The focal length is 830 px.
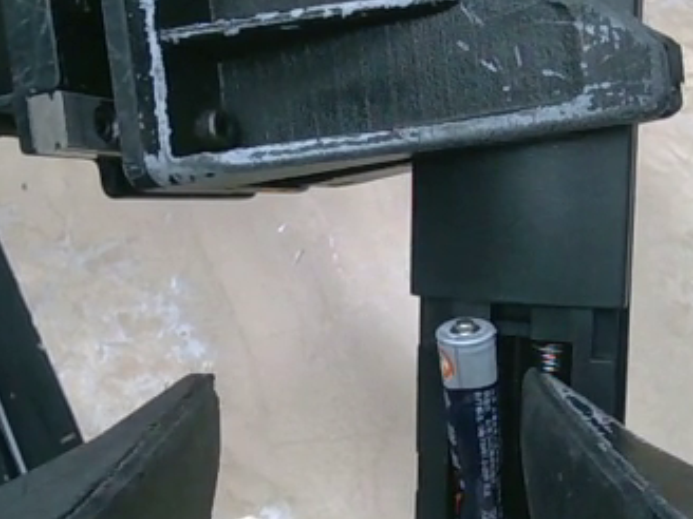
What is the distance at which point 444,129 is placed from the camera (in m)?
0.131

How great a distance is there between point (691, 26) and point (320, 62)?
0.379 m

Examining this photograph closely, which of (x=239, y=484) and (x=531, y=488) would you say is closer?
(x=531, y=488)

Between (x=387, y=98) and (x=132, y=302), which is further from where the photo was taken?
(x=132, y=302)

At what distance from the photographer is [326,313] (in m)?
0.426

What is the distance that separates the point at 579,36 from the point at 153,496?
8.9 cm

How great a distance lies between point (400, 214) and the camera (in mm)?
441

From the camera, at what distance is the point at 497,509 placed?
143 millimetres

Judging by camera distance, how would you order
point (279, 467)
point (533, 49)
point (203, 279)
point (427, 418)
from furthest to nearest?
point (203, 279) → point (279, 467) → point (427, 418) → point (533, 49)

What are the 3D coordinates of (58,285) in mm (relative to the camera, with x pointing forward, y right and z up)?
(467, -160, -15)

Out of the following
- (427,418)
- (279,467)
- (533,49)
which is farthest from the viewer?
(279,467)

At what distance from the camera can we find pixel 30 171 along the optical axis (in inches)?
19.86

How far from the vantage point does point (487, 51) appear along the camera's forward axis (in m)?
0.130

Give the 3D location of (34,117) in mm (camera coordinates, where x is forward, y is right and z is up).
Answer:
(135, -50, 23)

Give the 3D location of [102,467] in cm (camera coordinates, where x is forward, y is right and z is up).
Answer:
(9.7, -2.9, -2.4)

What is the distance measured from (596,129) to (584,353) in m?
0.037

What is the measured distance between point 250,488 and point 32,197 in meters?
0.225

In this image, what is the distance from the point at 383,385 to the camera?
404 mm

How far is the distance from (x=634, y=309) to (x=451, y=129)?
0.960ft

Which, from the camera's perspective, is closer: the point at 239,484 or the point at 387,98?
the point at 387,98

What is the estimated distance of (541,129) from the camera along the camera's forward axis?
128 millimetres

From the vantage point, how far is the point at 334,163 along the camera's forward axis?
13.5 cm

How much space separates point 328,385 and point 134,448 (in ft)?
1.010
